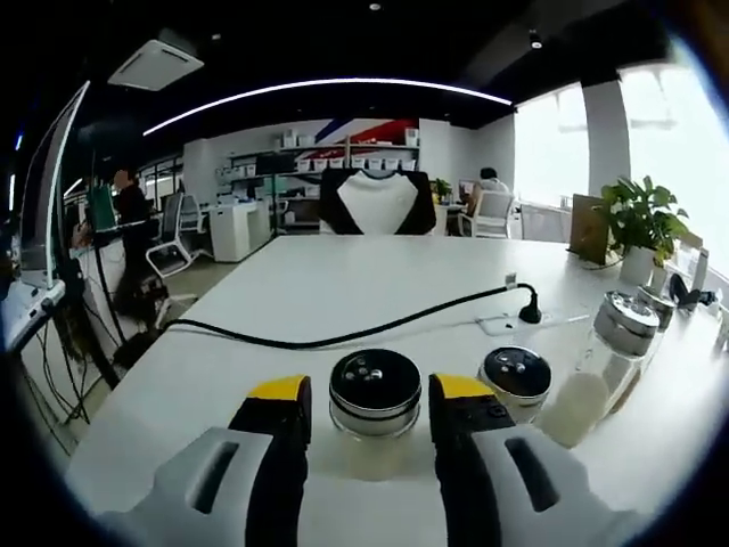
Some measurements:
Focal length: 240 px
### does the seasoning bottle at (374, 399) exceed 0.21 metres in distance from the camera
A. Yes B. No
B

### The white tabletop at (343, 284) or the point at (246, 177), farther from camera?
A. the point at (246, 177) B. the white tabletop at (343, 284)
A

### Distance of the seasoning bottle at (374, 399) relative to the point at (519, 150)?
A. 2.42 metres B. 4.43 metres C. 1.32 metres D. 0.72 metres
B

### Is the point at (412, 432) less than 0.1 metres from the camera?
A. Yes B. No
B

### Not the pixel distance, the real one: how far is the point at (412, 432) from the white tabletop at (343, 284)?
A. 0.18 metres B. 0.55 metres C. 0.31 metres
C

